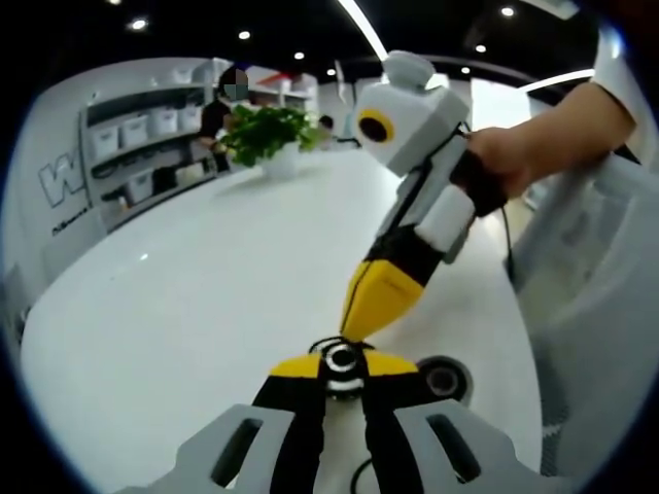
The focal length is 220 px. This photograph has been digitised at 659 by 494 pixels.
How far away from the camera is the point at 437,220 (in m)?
0.096

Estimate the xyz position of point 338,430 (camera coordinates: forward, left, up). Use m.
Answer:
(0.095, -0.001, -0.101)

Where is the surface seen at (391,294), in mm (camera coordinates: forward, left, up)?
(104, -27, -20)

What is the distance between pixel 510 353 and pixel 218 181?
124.0 centimetres

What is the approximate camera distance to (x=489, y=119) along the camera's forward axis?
10.686 ft

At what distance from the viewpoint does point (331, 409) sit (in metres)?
0.108

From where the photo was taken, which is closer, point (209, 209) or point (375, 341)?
point (375, 341)

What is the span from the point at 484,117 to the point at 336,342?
5.442 metres

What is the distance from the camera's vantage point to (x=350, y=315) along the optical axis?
112 millimetres

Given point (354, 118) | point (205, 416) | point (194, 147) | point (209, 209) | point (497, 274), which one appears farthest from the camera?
point (194, 147)

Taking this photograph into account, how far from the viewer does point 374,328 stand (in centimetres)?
11.0

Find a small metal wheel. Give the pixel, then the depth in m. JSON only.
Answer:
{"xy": [342, 362], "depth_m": 0.120}

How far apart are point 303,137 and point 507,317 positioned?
29.68 inches

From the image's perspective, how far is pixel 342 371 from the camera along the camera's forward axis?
4.51 inches

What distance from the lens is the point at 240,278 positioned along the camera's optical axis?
232mm

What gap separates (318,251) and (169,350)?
8.03 inches

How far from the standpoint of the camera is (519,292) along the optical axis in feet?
0.606

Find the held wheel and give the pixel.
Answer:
[327,343]

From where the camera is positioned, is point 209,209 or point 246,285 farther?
point 209,209
